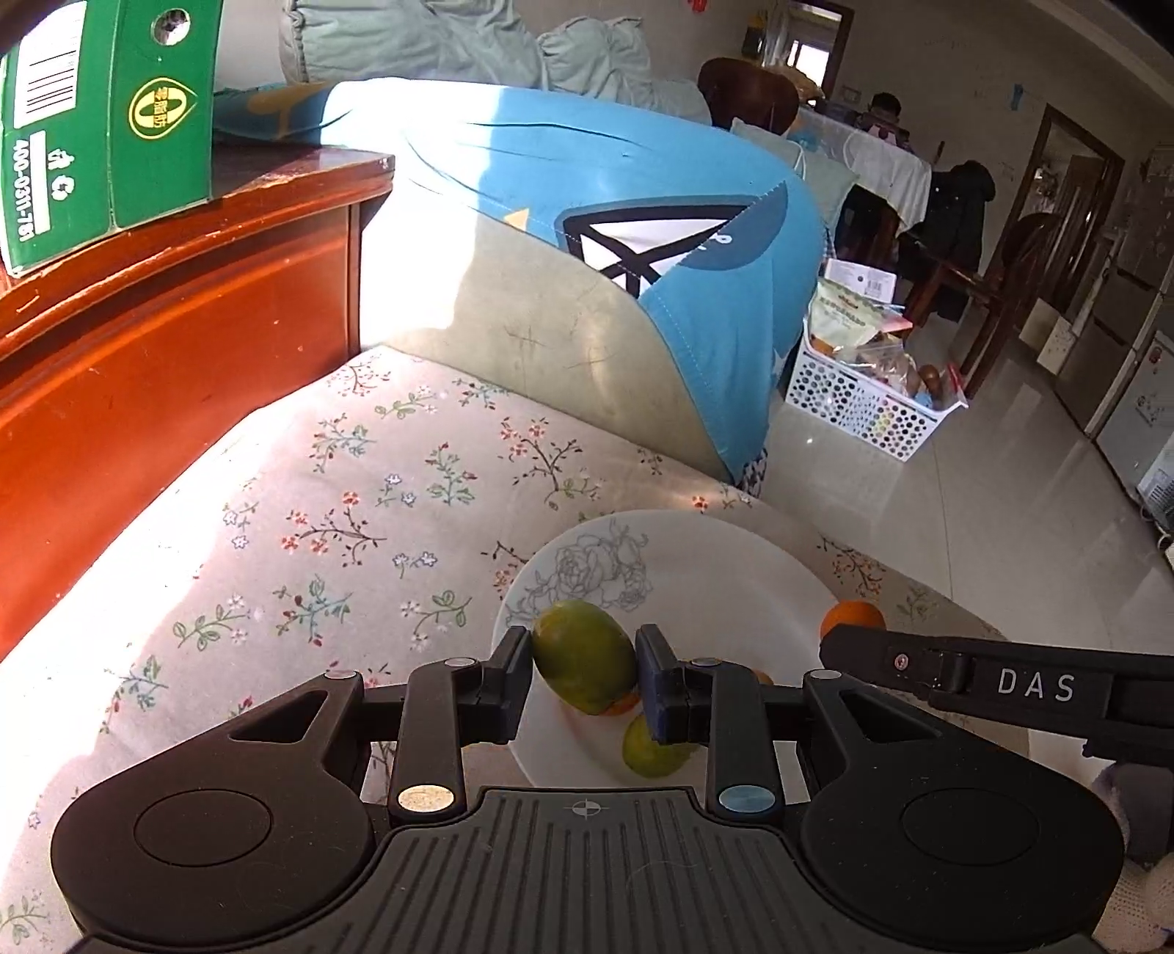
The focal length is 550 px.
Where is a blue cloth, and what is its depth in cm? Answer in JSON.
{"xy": [560, 157], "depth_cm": 28.5}
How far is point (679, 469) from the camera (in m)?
0.369
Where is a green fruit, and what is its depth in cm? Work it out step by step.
Position in the image: (585, 657)
Opposite edges: (549, 608), (618, 700)
Size in the image = √((618 − 549)² + (700 − 608)²) = 115 px
Physical size ≈ 3.3 cm
Distance = focal length × physical size / size in the image = 550 × 3.3 / 115 = 15.8 cm
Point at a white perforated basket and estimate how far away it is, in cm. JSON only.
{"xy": [825, 389], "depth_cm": 114.7}
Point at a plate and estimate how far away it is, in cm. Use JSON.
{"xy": [719, 591], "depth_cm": 30.6}
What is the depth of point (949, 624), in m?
0.328
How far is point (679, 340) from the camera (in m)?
0.322
